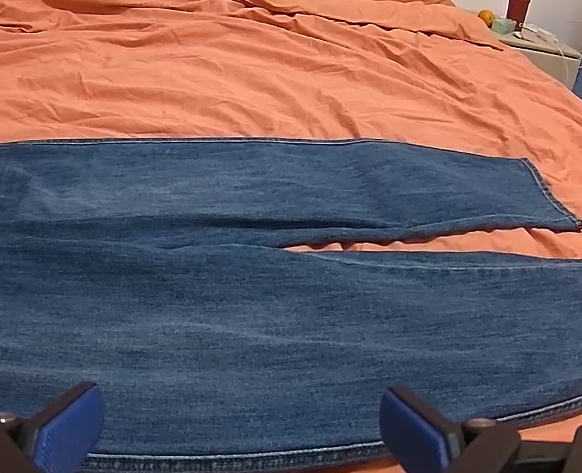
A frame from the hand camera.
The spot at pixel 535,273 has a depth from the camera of 53.4 cm.
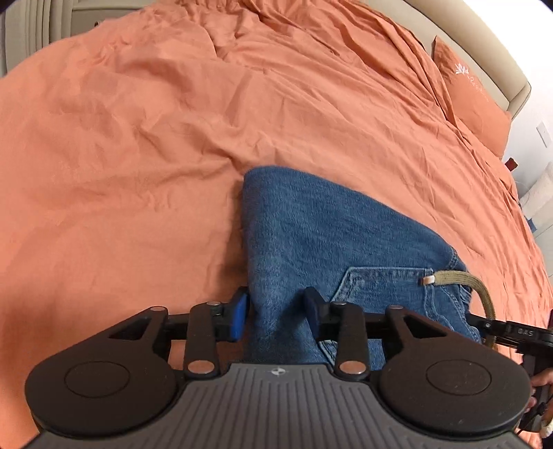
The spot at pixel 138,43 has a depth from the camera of 27.0 cm.
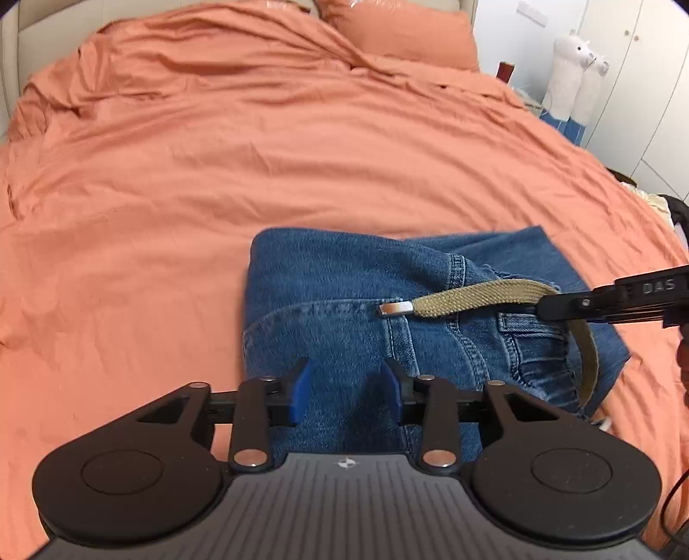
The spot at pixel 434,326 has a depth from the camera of 18.3 cm.
